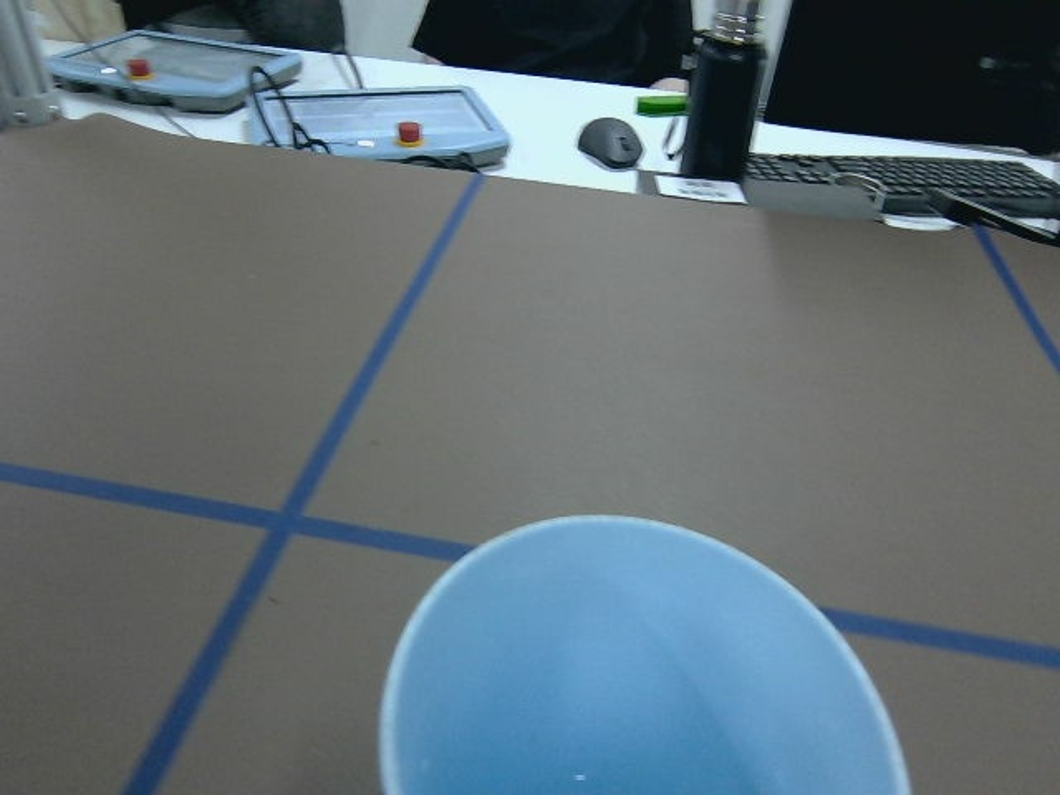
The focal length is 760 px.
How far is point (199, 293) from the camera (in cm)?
45.8
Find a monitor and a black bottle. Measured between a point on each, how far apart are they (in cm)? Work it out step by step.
Monitor: at (925, 70), depth ≈ 64.2 cm
Black bottle: at (726, 78), depth ≈ 69.6 cm
Gap in the image plane ≈ 15.5 cm
Depth gap = 69.6 − 64.2 = 5.4 cm
Total distance = √(gap in the image plane² + depth gap²) = √(15.5² + 5.4²) = 16.4 cm
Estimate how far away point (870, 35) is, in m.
0.630
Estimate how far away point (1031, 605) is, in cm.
31.3
